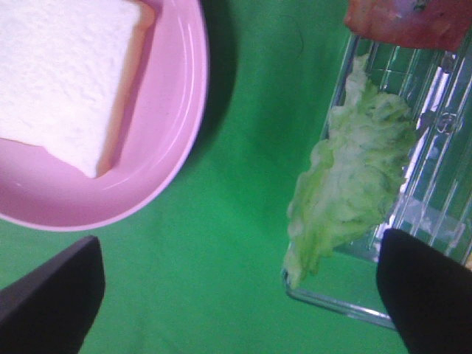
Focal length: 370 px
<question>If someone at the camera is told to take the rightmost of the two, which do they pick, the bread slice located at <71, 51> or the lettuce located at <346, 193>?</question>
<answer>The lettuce</answer>
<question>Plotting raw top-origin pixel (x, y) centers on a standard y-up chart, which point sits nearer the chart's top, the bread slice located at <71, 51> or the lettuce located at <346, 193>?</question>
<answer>The lettuce</answer>
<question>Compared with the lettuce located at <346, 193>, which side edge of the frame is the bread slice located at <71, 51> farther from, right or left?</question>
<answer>Right</answer>
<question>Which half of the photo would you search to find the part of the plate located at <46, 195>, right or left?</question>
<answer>Left</answer>
